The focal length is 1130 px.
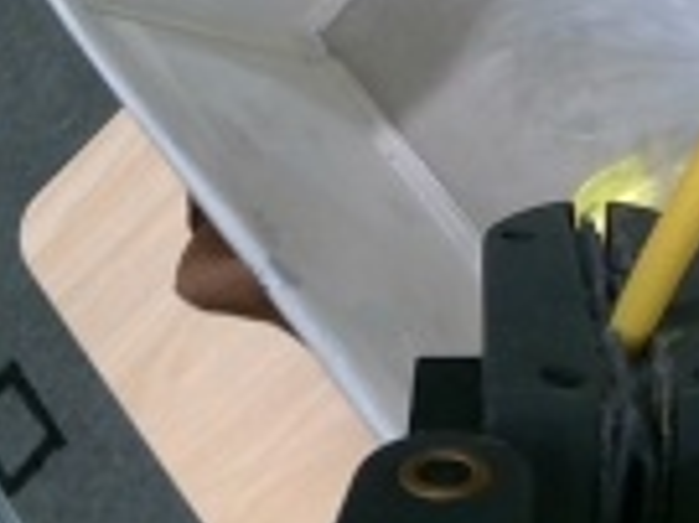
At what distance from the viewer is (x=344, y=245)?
359mm

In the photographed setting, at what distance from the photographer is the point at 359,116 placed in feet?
1.605

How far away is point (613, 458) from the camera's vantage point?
0.087m

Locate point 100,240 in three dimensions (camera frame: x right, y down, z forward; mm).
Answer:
(-117, -10, 562)

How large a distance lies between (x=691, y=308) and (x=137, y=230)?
47.4 cm

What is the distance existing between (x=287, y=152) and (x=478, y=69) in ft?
0.399

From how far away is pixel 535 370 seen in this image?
89 millimetres

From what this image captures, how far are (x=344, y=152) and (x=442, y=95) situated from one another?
0.064 metres

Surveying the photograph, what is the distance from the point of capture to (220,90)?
38.1cm

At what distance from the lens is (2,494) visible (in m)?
1.386

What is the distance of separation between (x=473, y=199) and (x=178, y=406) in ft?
0.580

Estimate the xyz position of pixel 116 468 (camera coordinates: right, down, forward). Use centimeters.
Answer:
(-25.7, 23.4, 131.8)

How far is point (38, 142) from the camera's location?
4.436 ft

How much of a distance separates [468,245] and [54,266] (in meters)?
0.219

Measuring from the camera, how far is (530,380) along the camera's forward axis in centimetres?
8.7

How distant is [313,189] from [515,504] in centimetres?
31.2

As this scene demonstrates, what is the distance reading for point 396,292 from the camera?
14.33 inches

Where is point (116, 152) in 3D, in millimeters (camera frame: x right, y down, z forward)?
(-109, -53, 558)
